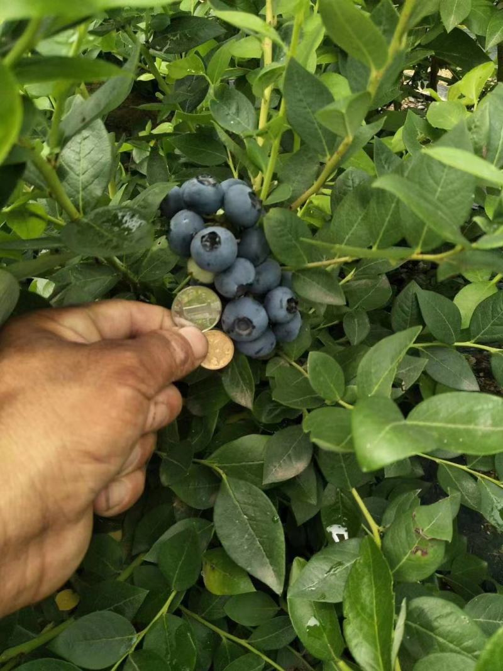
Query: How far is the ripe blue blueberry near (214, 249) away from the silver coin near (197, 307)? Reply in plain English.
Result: Close to 2.1 inches.
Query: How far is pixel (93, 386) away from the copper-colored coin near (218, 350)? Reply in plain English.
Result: Close to 3.0 inches.
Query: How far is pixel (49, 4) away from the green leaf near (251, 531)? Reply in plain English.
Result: Close to 10.8 inches.
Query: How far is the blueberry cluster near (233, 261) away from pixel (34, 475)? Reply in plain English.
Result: Close to 5.1 inches.
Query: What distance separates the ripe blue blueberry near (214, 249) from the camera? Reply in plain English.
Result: Roughly 13.9 inches.
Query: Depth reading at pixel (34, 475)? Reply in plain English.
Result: Approximately 13.5 inches.
